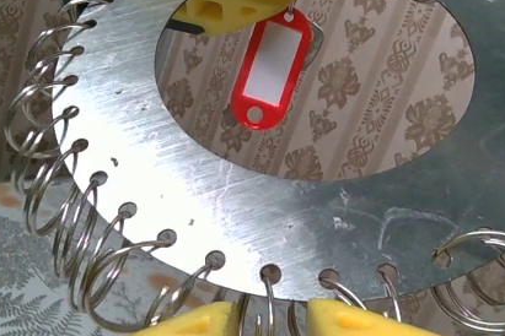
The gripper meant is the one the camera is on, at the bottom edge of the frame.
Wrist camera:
**Question:** Along the approach axis, how far is the red plastic key tag ahead of the jaws, in cm? No need to be exact. Digits only.
**Answer:** 10

**Question:** Estimate the vertical offset, in the tool frame, from the end-effector axis to the red plastic key tag. Answer in cm. No need to be exact.
**Answer:** up 2

